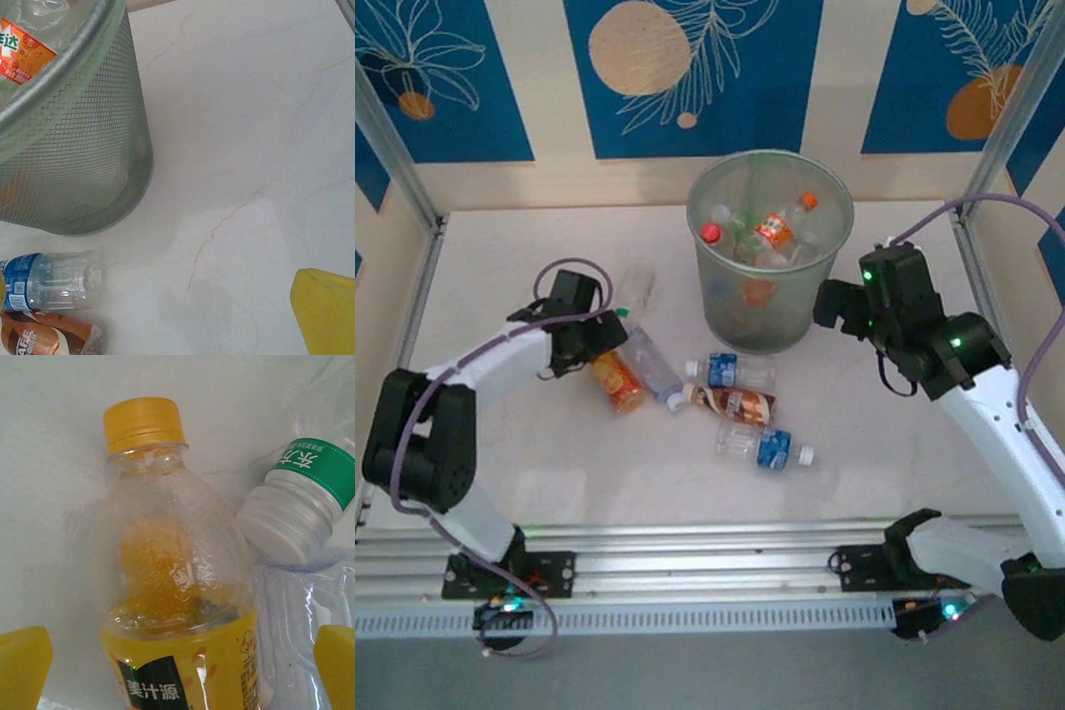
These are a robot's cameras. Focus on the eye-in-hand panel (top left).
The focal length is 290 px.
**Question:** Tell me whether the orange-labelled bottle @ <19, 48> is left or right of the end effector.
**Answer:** left

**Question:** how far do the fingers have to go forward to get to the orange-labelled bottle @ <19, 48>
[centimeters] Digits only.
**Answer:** 19.7

